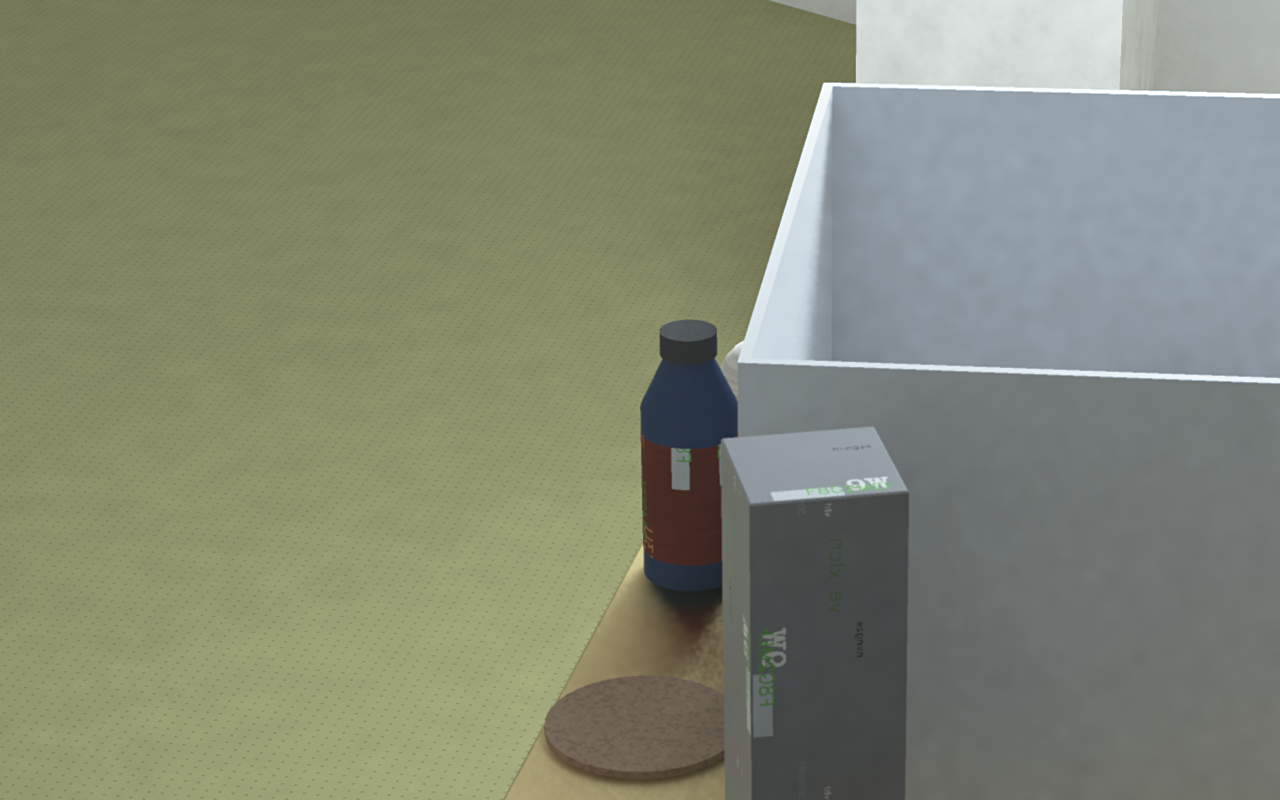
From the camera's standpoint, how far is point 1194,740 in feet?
4.962

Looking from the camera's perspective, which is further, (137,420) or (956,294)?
(137,420)

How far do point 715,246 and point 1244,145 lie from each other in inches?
103.85

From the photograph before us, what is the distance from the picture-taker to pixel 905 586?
4.493 feet

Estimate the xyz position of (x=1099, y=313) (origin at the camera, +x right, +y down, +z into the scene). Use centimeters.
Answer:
(25.6, -4.8, 185.8)

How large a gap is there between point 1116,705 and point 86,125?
11.934 ft

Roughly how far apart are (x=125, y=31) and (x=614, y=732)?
394.2 cm

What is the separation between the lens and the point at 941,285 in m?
1.866

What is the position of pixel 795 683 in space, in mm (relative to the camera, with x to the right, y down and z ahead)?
(64, 117, 1380)

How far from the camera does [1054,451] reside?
4.810 ft

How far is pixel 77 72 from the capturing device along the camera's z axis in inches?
204.46

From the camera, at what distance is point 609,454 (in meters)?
3.824

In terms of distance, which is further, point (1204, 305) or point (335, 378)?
point (335, 378)

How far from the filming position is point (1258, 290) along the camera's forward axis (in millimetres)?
1839

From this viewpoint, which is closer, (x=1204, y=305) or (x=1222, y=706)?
(x=1222, y=706)

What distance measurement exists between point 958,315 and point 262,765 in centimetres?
146.9

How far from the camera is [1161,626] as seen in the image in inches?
58.75
